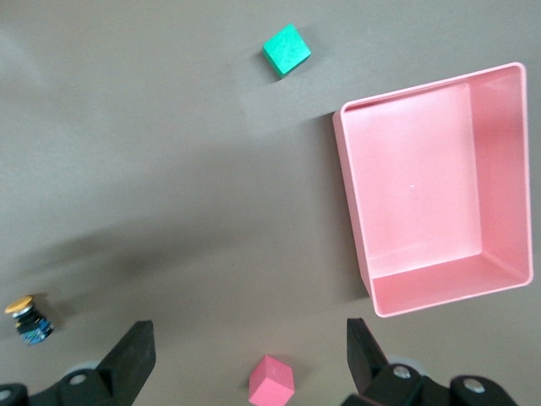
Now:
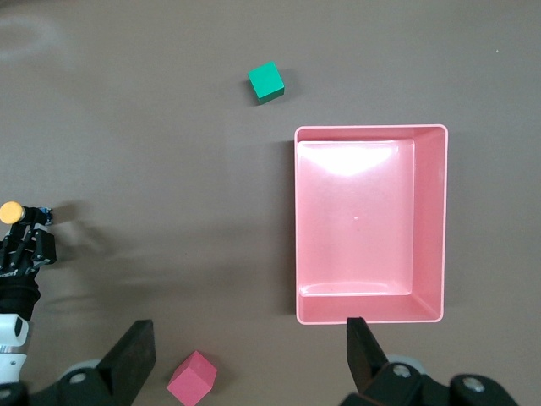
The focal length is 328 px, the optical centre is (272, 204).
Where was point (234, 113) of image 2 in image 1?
[253, 96]
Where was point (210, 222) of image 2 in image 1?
[253, 225]
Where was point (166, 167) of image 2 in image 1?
[189, 176]
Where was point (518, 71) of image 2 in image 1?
out of view
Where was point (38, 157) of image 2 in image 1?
[41, 197]
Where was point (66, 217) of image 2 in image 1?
[93, 254]
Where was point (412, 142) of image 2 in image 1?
[467, 86]
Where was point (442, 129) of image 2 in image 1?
[517, 68]
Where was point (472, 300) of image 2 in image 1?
out of view
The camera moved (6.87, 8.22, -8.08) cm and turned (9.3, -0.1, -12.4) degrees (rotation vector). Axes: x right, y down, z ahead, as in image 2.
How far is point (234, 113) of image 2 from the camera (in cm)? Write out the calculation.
Same point in image 1: (253, 96)
Lens distortion: small
Without the rotation = (253, 96) rotated by (-9.3, 0.1, 12.4) degrees = (271, 151)
Parallax in y = 151 - 113 = 38 px
Pixels from centre = 151 - 204 = -53 px
Depth = (focal length * move down - pixels from centre * move ahead) / parallax = (328 * 8.22 - (-53) * (-8.08)) / 38 = (2696.16 - 428.24) / 38 = 2267.92 / 38 = 59.7 cm
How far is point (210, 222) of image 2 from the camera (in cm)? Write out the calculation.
Same point in image 1: (253, 225)
Lens distortion: small
Without the rotation = (253, 225) rotated by (-9.3, 0.1, 12.4) degrees = (243, 274)
Parallax in y = 274 - 222 = 52 px
Pixels from centre = 274 - 204 = 70 px
Depth = (focal length * move down - pixels from centre * move ahead) / parallax = (328 * 8.22 - 70 * (-8.08)) / 52 = (2696.16 - (-565.6)) / 52 = 3261.76 / 52 = 62.7 cm
